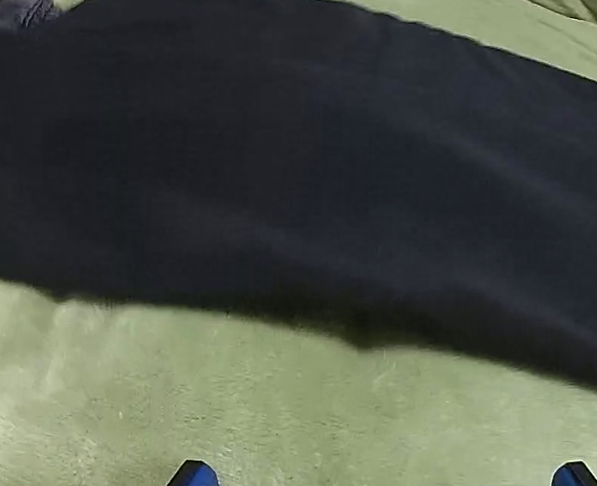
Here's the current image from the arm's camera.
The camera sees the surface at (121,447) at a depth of 11 centimeters.
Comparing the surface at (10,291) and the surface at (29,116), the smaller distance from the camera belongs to the surface at (10,291).
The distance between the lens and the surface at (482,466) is 11 centimeters.
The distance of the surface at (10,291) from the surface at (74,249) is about 3 centimeters.
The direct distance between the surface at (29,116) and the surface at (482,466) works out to 23 centimeters.
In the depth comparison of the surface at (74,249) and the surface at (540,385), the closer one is the surface at (540,385).
